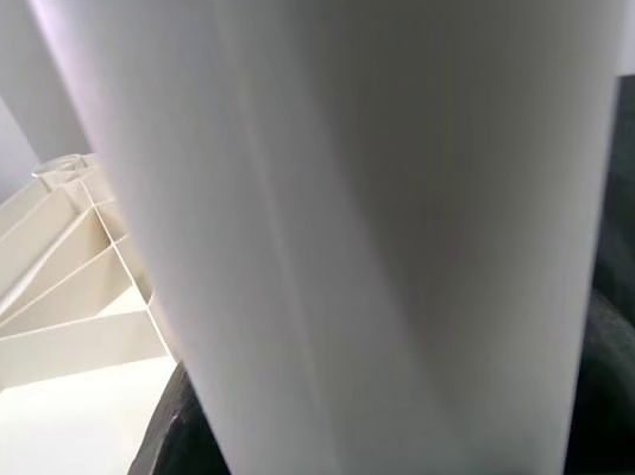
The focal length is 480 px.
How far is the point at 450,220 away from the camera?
1.93 inches

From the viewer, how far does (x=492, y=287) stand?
5.3 cm

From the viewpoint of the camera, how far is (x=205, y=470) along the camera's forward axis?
64 millimetres

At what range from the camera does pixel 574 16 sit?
0.04 meters

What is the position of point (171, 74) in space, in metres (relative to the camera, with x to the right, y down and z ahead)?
(-0.013, -0.015, 0.044)

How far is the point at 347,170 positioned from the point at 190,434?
0.04 metres

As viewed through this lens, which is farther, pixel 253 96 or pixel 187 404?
pixel 187 404

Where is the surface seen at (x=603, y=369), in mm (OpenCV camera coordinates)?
(36, 17, 60)

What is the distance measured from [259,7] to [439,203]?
25 millimetres

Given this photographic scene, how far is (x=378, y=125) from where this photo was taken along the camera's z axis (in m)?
0.04

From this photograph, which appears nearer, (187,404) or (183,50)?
(183,50)

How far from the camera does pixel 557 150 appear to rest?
0.05m

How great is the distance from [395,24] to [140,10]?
0.87 inches

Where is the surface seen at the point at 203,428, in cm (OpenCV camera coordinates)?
(-1.5, 2.5, 6.5)

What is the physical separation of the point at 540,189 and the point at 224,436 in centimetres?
4.9

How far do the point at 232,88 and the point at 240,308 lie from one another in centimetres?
2.4

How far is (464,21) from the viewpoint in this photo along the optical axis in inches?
1.63

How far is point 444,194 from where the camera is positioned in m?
0.05

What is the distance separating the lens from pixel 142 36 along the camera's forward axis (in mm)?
42
